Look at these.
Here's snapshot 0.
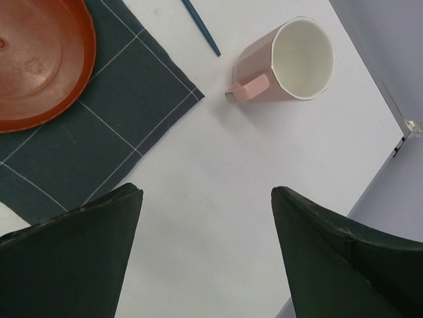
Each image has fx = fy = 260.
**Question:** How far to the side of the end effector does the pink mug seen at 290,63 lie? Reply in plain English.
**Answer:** The side-to-side move that centers the gripper on the pink mug seen at 290,63 is 10.3cm to the right.

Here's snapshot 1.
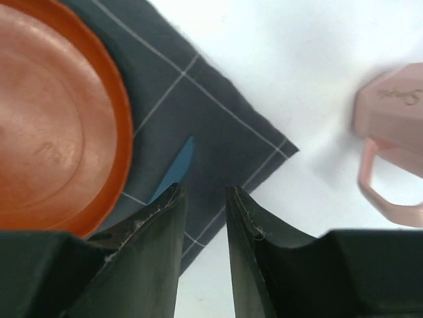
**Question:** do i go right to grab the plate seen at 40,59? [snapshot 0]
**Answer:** No.

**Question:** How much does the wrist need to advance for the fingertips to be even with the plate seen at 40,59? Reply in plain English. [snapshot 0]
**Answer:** The fingertips would draw even with the plate seen at 40,59 after a forward move of 16.3cm.

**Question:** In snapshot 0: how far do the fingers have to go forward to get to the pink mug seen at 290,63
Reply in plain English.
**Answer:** Projected onto the approach axis, the distance from the fingertips to the pink mug seen at 290,63 comes to 21.6cm.

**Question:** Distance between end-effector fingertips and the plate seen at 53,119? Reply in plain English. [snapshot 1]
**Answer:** The plate seen at 53,119 lies roughly 11.0cm from the fingertips.

